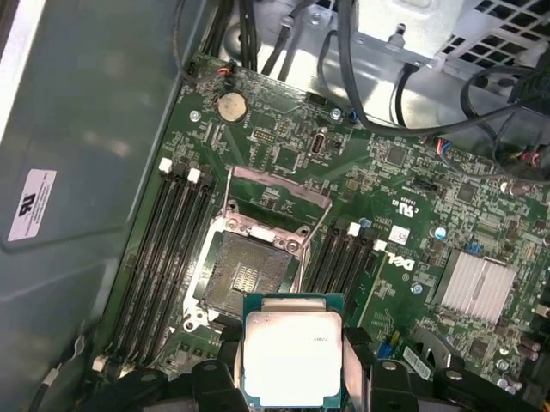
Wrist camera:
(1) Locate the cpu and estimate the distance from the camera (inches).
Solution: column 294, row 352, 5.6 inches
(2) Need the camera-distance difference: the open socket seen at column 245, row 275 minus the spot at pixel column 354, row 386. I need it in inches.
Solution: 5.1
(3) So how far away from us is the spot at pixel column 454, row 173 in this picture? I need it in inches.
Solution: 9.8
(4) Locate the finned heatsink and estimate the distance from the camera (inches).
Solution: column 477, row 287, 9.5 inches
(5) Please tell me the depth of the spot at pixel column 171, row 81 as seen from the camera. I need it in inches.
Solution: 9.2
